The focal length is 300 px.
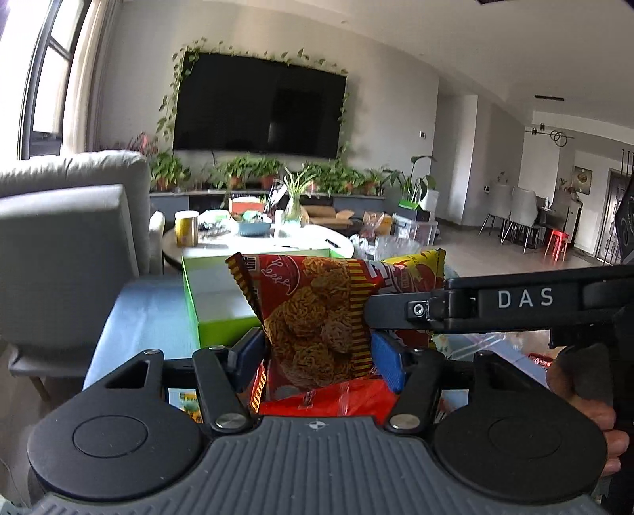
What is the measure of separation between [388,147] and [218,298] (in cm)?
322.5

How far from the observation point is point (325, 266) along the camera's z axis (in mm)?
149

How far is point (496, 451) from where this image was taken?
43 millimetres

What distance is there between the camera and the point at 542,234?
4.094 meters

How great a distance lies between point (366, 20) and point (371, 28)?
0.567 ft

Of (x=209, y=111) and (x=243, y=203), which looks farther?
(x=209, y=111)

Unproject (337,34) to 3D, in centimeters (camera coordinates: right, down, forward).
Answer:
(21.7, -242.5, 241.8)

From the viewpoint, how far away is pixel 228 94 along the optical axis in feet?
7.273

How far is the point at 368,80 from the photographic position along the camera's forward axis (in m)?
2.770

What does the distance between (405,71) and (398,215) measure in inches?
72.56

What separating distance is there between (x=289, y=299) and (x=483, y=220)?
5.231m

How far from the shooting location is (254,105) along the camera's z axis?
7.764ft

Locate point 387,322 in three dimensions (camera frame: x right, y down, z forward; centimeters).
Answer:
(3.3, 2.6, 13.5)

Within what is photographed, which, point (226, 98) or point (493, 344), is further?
point (226, 98)

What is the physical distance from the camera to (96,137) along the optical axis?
179.2 centimetres

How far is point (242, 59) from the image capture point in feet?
7.009

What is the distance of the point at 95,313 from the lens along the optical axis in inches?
22.83

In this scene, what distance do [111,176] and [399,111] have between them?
338.3 cm

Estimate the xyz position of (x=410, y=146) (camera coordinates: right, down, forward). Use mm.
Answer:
(1161, -1479, 3342)

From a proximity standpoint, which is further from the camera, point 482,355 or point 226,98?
point 226,98

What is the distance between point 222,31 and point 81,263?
103.07 inches

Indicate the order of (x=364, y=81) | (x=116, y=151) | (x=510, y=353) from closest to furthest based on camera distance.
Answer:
(x=510, y=353), (x=116, y=151), (x=364, y=81)

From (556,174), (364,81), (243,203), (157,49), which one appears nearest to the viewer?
(243,203)
